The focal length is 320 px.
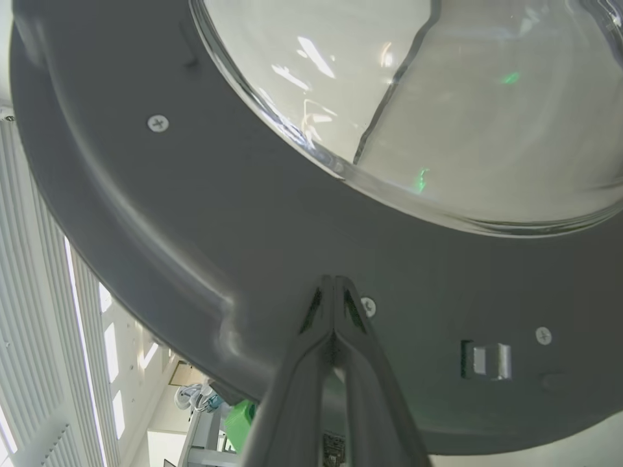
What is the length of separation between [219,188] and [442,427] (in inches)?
4.47

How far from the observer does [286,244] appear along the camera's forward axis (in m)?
0.11

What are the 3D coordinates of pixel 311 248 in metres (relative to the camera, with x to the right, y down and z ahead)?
(0.000, 0.005, 0.115)

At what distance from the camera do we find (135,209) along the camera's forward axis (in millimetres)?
107

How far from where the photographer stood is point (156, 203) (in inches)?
4.29

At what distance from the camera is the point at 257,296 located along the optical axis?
0.356 ft

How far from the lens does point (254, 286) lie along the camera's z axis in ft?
0.36

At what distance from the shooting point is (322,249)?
0.382 feet

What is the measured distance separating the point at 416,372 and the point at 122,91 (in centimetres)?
14.9

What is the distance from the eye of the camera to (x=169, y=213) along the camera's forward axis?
109 millimetres

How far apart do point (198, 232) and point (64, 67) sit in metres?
0.09

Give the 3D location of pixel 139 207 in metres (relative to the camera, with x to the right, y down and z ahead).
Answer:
(-0.057, -0.009, 0.107)

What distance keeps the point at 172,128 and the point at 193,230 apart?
42 mm

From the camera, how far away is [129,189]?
109 mm

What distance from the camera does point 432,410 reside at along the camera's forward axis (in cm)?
10.7

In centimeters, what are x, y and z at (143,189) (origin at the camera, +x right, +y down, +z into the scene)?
(-5.7, -1.5, 11.0)
